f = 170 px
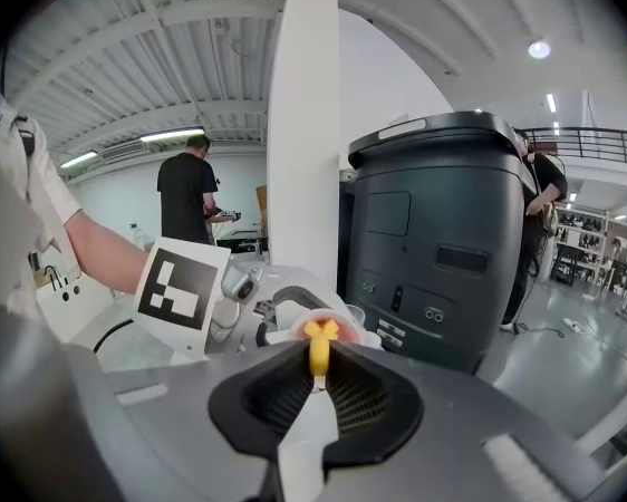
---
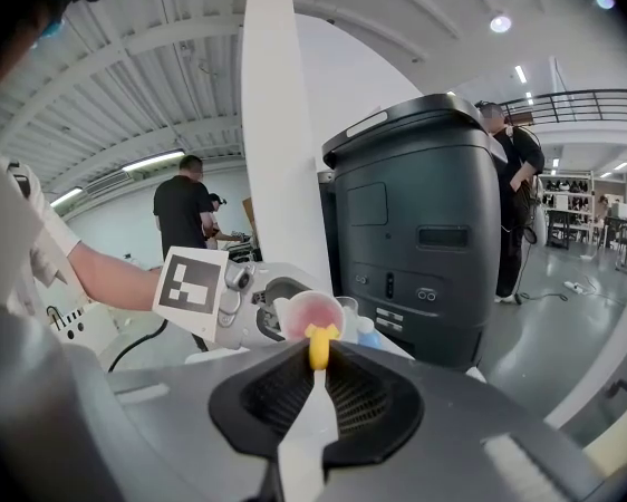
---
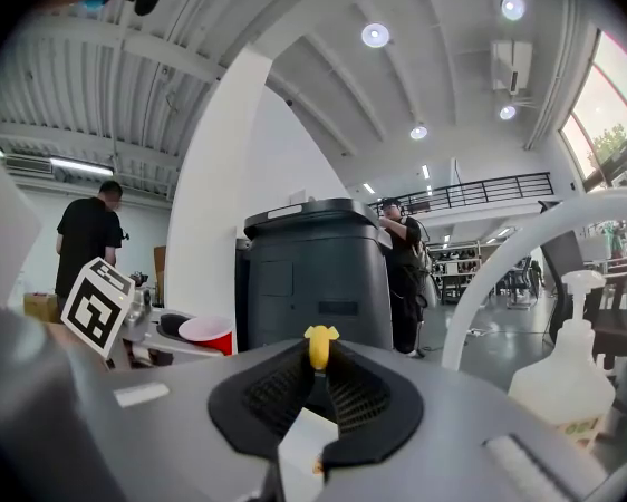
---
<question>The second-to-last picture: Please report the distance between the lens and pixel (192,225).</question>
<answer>Around 107 centimeters.</answer>
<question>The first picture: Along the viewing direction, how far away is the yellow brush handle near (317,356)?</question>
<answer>Around 9 centimeters.</answer>
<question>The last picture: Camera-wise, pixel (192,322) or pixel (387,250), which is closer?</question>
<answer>Pixel (192,322).</answer>
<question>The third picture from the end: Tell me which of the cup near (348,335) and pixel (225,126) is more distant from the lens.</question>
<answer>Pixel (225,126).</answer>
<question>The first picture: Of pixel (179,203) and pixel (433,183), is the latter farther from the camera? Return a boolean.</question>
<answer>False</answer>
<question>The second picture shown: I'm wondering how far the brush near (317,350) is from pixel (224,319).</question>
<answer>Around 12 centimeters.</answer>
